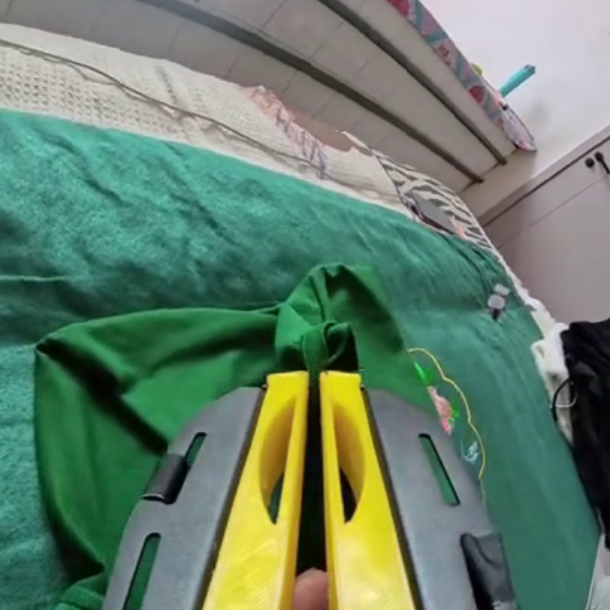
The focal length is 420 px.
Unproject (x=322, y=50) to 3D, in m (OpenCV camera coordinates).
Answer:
(0.053, -0.873, 1.322)

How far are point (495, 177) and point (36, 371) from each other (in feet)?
9.417

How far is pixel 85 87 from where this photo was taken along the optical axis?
0.402m

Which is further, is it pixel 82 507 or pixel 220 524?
pixel 82 507

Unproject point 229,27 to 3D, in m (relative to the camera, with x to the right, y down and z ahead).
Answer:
(-0.220, -0.822, 1.108)

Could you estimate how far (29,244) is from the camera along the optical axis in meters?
0.247

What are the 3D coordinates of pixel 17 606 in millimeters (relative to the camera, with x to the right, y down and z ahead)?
(-139, 134, 136)

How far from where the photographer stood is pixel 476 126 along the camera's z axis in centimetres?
207.8

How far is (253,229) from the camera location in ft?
1.352

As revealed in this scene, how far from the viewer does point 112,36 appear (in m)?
0.964

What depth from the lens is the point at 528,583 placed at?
424 mm

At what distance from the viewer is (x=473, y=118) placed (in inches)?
78.80

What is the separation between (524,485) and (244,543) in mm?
640

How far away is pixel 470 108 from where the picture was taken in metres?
1.910

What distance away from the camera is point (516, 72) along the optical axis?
2.274m

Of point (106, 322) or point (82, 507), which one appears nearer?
point (82, 507)

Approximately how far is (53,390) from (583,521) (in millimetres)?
934

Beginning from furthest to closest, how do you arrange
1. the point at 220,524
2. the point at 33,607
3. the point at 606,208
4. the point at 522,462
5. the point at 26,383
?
the point at 606,208 > the point at 522,462 > the point at 26,383 > the point at 33,607 > the point at 220,524

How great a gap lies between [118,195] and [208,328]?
0.435 feet

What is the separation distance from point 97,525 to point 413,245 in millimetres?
630

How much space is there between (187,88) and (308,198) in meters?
0.228

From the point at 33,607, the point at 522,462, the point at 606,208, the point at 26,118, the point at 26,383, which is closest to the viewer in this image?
the point at 33,607

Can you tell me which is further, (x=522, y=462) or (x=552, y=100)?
(x=552, y=100)
